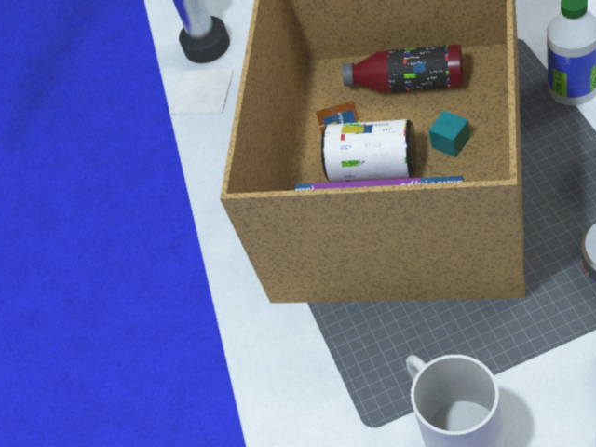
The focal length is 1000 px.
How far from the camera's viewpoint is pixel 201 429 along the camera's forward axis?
5.955 feet

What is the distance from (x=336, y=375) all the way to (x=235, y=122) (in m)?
0.309

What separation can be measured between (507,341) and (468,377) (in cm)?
10.6

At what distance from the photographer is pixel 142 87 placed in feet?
7.714

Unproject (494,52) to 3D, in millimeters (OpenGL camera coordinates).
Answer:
(265, 230, -1354)

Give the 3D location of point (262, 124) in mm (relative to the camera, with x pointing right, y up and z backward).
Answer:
(-43, 118, -1184)

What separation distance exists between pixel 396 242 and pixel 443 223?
2.49 inches

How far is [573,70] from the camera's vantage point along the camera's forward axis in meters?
1.226

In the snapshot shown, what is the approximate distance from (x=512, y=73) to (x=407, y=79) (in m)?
0.279

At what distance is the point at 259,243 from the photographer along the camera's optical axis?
110.0cm

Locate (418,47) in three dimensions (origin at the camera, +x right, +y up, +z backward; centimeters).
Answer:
(15.9, 23.1, -131.9)

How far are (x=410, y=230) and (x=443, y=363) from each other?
0.142 metres

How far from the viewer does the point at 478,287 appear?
3.712 feet

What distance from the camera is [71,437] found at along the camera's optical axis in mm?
1865

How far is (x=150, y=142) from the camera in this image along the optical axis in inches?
88.35

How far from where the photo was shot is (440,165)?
1.268 m

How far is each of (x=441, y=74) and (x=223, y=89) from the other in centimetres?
31.9

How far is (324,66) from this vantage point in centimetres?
140.9
